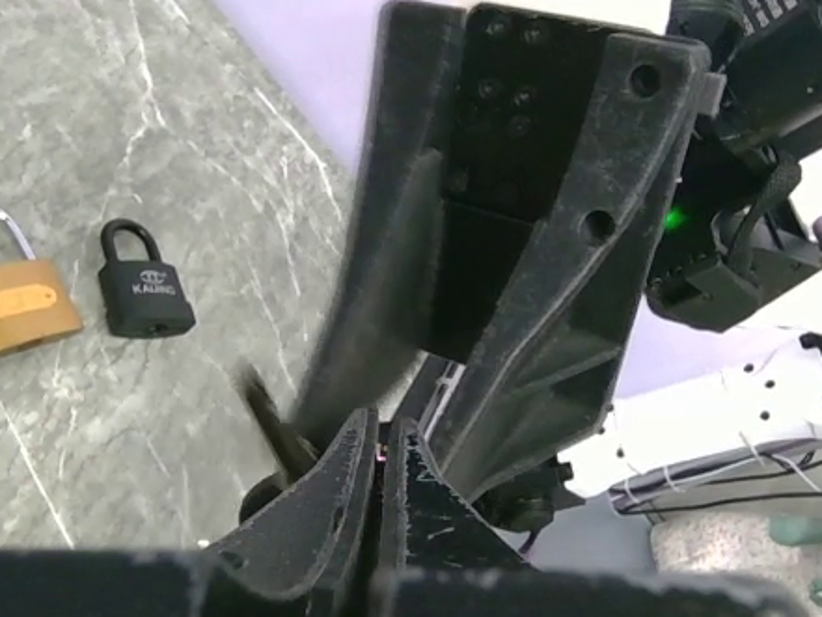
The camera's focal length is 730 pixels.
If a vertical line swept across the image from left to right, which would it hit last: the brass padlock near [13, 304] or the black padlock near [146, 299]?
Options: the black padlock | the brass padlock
the black padlock
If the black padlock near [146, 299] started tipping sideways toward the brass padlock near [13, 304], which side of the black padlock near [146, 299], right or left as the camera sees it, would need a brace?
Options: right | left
left
